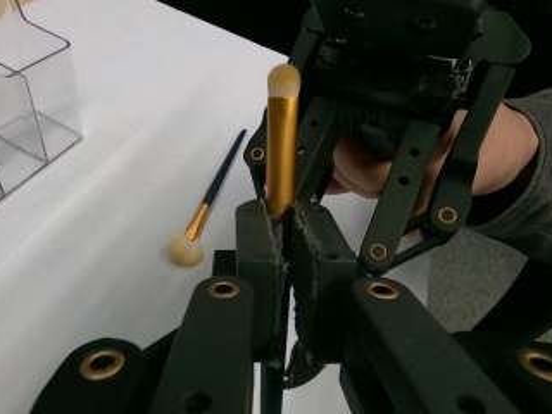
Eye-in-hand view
In a top-to-bottom list of what's in the photo, would the small gold-ferruled brush at (283, 80) be placed after the slim makeup brush at (183, 245)?
no
Splitting the image down the middle, would the left piece hold less or more of the slim makeup brush at (183, 245) than the right piece?
more
If fog creeps into the image from the top edge, which of the small gold-ferruled brush at (283, 80) or the slim makeup brush at (183, 245) is swallowed first?
the small gold-ferruled brush
If a laser pointer's dot moved from the slim makeup brush at (183, 245) to the small gold-ferruled brush at (283, 80) on a screen displaying this picture, would it travel left or right?
right
